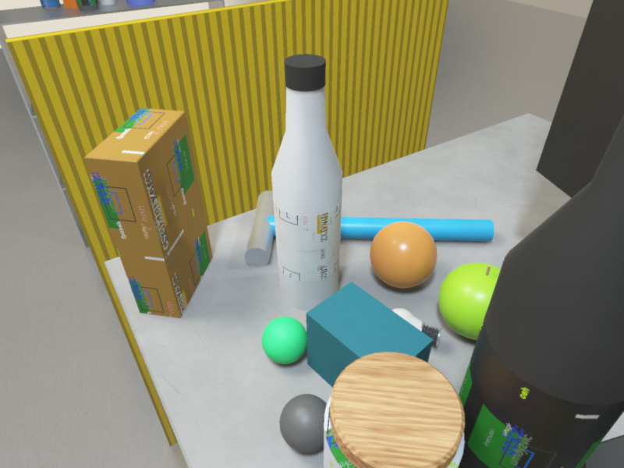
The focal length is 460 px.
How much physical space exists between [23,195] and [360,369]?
2.238m

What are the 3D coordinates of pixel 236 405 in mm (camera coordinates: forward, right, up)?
(372, -61, -138)

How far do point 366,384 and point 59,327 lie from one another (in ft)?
4.848

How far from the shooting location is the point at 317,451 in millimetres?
342

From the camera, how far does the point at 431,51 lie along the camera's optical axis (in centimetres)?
92.8

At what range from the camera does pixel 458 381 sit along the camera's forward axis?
387mm

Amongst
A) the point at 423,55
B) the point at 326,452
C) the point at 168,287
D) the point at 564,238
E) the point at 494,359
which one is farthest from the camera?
the point at 423,55

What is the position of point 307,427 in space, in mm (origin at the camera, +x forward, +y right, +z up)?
(319, -3, -134)

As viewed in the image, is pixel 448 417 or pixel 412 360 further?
pixel 412 360

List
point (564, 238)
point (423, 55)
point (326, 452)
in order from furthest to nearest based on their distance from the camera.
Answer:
point (423, 55) > point (326, 452) > point (564, 238)

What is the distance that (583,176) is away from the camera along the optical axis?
37.5cm

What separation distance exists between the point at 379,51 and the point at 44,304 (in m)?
1.356

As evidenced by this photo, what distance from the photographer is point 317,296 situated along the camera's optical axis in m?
0.440

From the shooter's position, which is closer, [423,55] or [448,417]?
[448,417]

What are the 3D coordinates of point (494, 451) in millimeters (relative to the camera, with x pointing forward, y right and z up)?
(256, 101, -120)

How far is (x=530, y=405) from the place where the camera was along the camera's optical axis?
0.221 m

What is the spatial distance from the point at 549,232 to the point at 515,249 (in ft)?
0.085

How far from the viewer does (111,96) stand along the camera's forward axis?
64.7 centimetres

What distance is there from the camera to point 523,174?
0.646 metres

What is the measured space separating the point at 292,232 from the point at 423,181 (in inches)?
11.94

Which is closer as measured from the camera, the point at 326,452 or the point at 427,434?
the point at 427,434

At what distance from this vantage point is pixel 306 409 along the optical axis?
12.80 inches

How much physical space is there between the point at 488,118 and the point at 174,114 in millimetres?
2578
